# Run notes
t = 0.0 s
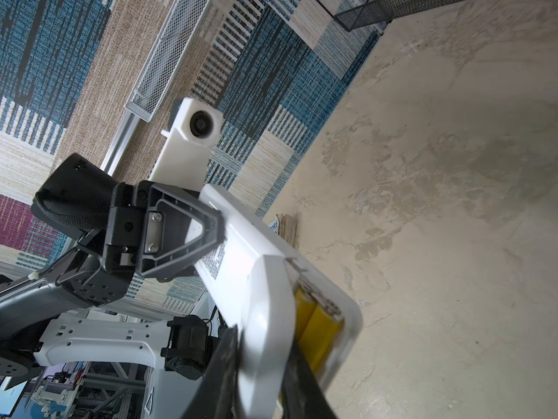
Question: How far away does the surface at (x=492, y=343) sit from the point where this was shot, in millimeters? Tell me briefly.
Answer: Around 222 millimeters.

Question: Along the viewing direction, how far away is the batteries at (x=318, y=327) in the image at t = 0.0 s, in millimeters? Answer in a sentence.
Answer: I'd estimate 89 millimeters.

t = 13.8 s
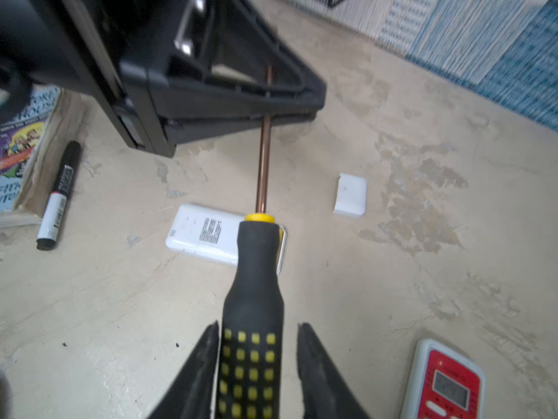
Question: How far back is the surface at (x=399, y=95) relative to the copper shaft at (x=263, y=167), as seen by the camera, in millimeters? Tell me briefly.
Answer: by 294 millimeters

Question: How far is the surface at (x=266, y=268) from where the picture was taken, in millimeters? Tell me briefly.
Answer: Estimated at 94 millimeters.

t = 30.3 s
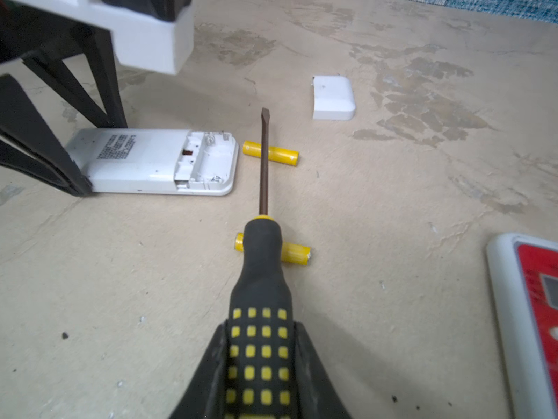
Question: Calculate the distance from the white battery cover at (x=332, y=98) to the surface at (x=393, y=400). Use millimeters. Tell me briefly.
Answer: Looks like 197 millimeters.

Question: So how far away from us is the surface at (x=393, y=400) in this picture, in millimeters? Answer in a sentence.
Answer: The depth is 107 millimeters.

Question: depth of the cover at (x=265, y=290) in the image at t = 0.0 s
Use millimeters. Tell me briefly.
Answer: Looks like 81 millimeters.

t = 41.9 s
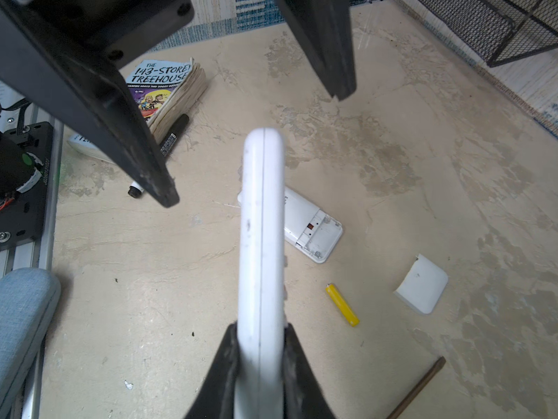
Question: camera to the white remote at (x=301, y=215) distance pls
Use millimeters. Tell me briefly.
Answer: 288 millimeters or so.

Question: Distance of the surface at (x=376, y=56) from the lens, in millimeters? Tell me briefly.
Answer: About 465 millimeters from the camera.

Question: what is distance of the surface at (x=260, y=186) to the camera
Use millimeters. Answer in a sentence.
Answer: Its depth is about 84 millimeters.

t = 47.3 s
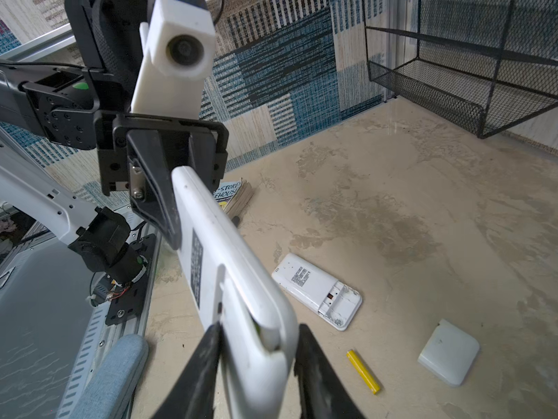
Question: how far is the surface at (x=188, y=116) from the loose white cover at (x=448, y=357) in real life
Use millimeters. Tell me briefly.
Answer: 337 millimeters or so.

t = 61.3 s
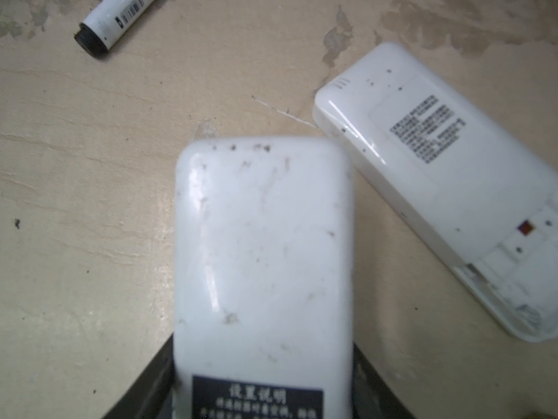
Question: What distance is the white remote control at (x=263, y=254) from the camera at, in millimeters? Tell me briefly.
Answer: Depth: 66 millimeters.

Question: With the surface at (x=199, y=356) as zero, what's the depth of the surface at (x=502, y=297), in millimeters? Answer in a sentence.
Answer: I'd say 31 millimeters.

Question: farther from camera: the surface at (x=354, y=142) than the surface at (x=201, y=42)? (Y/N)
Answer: N

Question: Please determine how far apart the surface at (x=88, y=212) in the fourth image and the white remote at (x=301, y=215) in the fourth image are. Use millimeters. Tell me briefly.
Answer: Roughly 280 millimeters in a straight line.

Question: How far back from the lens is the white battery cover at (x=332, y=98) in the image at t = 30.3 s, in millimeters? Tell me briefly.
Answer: Looks like 210 millimeters.

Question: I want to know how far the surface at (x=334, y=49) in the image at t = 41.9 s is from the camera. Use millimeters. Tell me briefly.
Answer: Approximately 94 millimeters.

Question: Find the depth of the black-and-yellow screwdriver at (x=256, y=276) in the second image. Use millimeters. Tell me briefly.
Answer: About 91 millimeters.

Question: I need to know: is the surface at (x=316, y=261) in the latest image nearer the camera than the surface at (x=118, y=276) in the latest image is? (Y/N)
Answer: Y

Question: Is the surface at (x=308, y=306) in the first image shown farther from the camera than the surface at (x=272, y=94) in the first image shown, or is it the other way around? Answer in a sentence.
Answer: It would be the surface at (x=272, y=94) in the first image shown.

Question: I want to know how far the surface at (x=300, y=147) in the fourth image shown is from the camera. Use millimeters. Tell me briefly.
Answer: Looks like 356 millimeters.

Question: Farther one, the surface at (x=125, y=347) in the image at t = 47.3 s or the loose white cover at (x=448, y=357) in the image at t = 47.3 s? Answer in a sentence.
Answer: The farther one is the surface at (x=125, y=347) in the image at t = 47.3 s.

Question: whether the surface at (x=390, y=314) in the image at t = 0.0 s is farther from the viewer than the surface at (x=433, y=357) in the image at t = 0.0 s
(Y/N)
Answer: Y

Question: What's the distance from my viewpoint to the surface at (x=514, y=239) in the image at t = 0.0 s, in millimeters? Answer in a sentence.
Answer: I'd say 238 millimeters.

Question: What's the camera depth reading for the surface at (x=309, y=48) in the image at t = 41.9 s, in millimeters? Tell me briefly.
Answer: Roughly 110 millimeters.

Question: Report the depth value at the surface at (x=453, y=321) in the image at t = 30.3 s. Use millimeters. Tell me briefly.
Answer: 126 millimeters or so.

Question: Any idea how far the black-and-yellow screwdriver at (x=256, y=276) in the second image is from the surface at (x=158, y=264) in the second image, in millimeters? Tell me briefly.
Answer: About 208 millimeters apart.

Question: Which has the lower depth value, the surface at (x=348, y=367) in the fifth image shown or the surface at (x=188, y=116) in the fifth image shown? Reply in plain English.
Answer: Looks like the surface at (x=188, y=116) in the fifth image shown.

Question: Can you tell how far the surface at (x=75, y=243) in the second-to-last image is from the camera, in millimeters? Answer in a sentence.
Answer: The surface at (x=75, y=243) in the second-to-last image sits about 361 millimeters away.

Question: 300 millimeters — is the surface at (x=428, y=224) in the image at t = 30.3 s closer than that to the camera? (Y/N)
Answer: Y

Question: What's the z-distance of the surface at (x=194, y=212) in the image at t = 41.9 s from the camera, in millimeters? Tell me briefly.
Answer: Roughly 301 millimeters from the viewpoint.

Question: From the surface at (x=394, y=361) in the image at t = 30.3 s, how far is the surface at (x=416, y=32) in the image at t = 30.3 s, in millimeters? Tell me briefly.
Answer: About 369 millimeters, straight-line.

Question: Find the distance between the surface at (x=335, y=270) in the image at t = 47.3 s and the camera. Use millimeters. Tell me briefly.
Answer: 374 millimeters from the camera.

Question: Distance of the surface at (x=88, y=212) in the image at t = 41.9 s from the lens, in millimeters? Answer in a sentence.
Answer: I'd say 293 millimeters.

